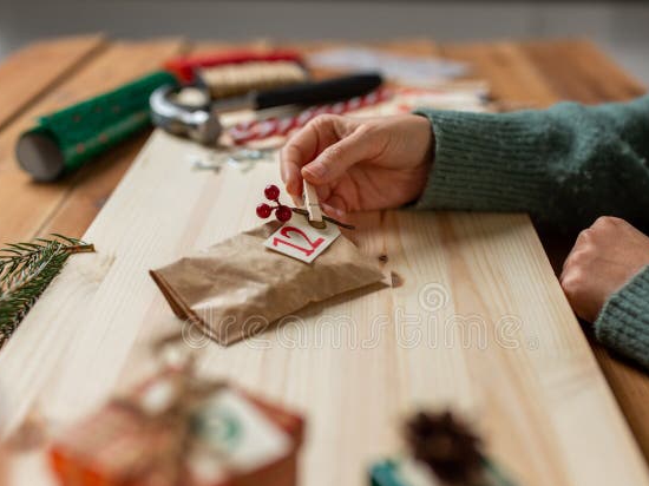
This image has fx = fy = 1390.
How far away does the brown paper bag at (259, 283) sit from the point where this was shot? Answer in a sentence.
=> From where the picture was taken, the brown paper bag at (259, 283) is about 79.6cm away.
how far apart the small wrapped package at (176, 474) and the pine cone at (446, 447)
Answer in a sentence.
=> The distance of the small wrapped package at (176, 474) from the pine cone at (446, 447) is about 11.1cm.
